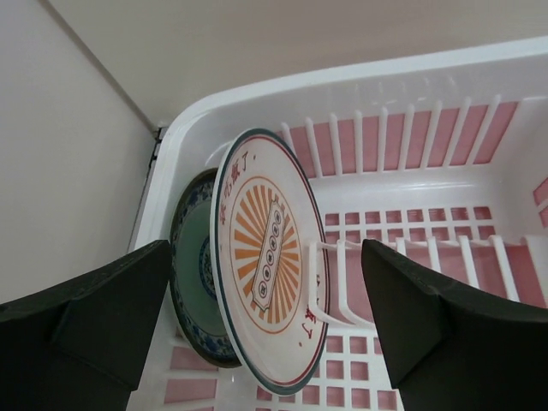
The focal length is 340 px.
Q: the camera and the point at (147, 15) less than 70 centimeters apart?
[A] No
[B] Yes
A: B
Q: the depth at the white upright dividers located at (343, 282)?
[A] 27 centimeters
[B] 14 centimeters
[C] 53 centimeters
A: A
Q: What's the distance to the point at (182, 294) from the camera position?
[A] 22 centimeters
[B] 41 centimeters
[C] 6 centimeters
[D] 11 centimeters
A: A
Q: does the point at (56, 221) sit closer to the lens than the point at (56, 308) does
[A] Yes
[B] No
A: B
Q: Which sits in front relative to the camera, the point at (80, 234) or the point at (206, 289)?
[A] the point at (80, 234)
[B] the point at (206, 289)
A: B
Q: Depth reading at the point at (97, 373)?
[A] 9 centimeters
[B] 5 centimeters
[C] 3 centimeters
A: A
